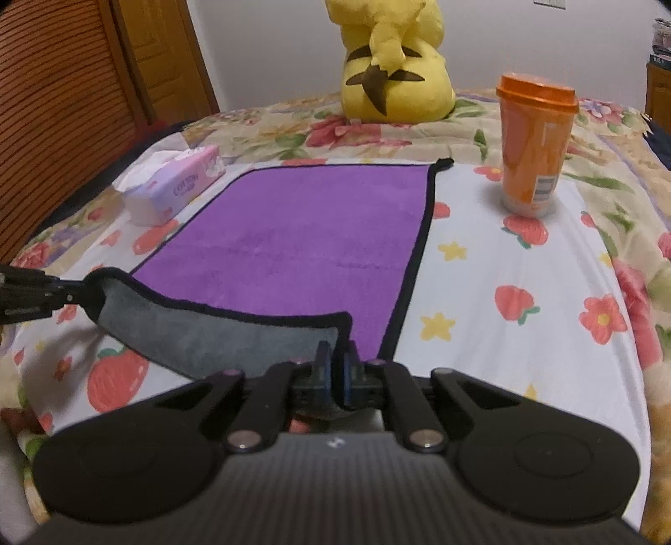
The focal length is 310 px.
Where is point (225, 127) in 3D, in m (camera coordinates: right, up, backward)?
(-0.324, 0.428, -0.785)

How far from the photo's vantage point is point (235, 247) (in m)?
0.303

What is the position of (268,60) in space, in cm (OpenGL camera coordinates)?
(-39.6, 123.1, -143.4)

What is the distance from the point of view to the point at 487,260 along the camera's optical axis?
0.772ft

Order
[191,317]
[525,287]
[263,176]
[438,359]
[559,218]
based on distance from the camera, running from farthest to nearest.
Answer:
[263,176]
[559,218]
[191,317]
[525,287]
[438,359]

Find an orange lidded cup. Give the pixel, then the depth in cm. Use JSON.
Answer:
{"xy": [535, 145], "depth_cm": 21.4}

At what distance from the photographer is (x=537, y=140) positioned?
0.209 m

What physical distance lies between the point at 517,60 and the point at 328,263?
1538 millimetres

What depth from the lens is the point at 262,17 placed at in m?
1.236

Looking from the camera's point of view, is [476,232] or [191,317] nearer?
[191,317]

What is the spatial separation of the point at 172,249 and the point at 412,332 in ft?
0.924

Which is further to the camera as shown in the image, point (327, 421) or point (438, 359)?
point (438, 359)

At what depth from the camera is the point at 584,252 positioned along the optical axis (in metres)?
0.218

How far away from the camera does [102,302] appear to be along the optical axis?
0.229 metres

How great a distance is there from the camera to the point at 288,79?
1.501 m

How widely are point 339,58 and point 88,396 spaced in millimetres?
1706

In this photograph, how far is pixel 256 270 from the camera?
0.884ft

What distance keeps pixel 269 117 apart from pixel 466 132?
578 mm
